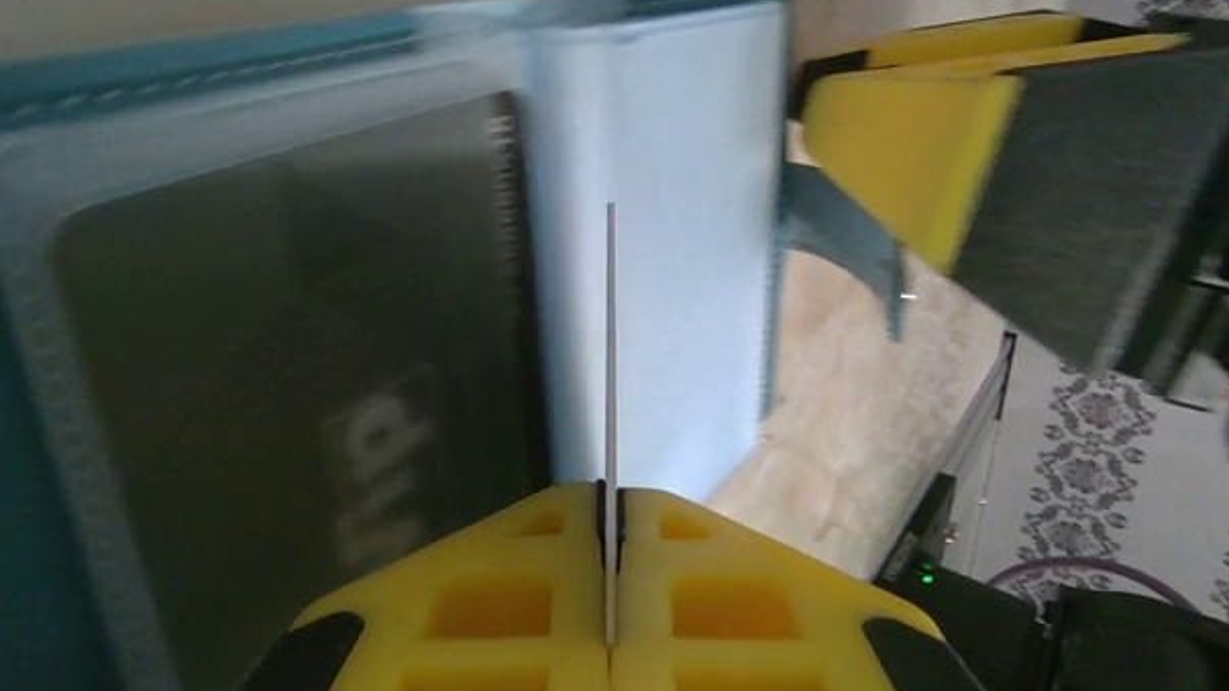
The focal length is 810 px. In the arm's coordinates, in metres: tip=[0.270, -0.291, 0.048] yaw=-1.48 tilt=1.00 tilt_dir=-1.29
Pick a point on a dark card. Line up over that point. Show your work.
Dark card: at (296, 396)
Where the gripper would land: (451, 462)
Offset right in the image: about -0.021 m
Offset up in the image: about 0.019 m
Image right, in the arm's axes = (cos(yaw), sin(yaw)) = (cos(-1.48), sin(-1.48)) = (0.091, -0.996)
Image up, in the arm's axes = (-sin(yaw), cos(yaw)) = (0.996, 0.091)
Move = offset right * image right + offset up * image up = -0.021 * (0.091, -0.996) + 0.019 * (0.996, 0.091) = (0.017, 0.023) m
Target = tip + move = (0.270, -0.291) + (0.017, 0.023) = (0.287, -0.268) m
Length of the move = sqrt(0.017^2 + 0.023^2) = 0.029 m
Lined up before the move (within 0.02 m)? 0.029 >= 0.02, so no
